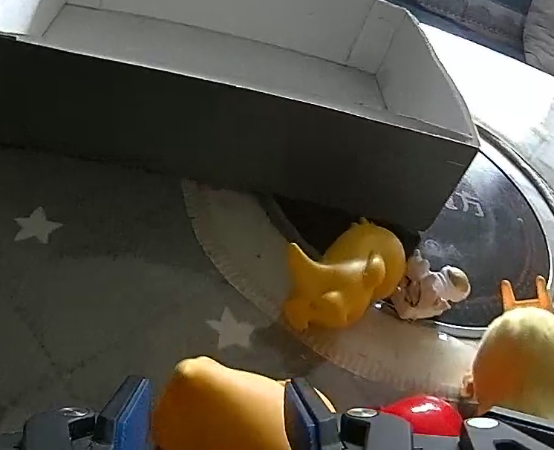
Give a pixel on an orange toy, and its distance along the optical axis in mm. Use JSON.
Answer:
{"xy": [231, 439], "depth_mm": 161}

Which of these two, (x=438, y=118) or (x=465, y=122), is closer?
(x=465, y=122)

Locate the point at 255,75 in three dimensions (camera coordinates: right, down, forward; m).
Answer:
(-0.015, -0.110, 0.397)

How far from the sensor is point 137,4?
1.323 feet

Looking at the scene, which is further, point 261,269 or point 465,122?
point 465,122

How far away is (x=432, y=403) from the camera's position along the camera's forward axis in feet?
0.697

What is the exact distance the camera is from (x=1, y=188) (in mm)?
260

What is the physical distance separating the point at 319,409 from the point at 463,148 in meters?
0.214

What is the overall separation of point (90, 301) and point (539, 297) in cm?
21.0

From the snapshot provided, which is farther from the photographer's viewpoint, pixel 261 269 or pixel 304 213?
pixel 304 213

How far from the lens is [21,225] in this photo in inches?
9.73

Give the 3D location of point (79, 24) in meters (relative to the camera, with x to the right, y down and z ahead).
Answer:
(-0.145, -0.153, 0.378)

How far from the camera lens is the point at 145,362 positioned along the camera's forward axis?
0.713 ft

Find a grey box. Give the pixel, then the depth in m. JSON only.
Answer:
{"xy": [215, 121], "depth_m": 0.273}

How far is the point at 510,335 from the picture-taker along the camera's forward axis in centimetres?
21.6

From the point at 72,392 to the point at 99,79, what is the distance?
147 mm

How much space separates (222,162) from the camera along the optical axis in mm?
292

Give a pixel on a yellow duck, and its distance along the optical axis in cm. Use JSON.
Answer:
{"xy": [345, 280], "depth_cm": 23.4}

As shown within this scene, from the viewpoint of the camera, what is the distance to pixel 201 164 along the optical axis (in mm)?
293

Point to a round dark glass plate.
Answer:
(498, 240)

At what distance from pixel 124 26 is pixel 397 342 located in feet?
0.989
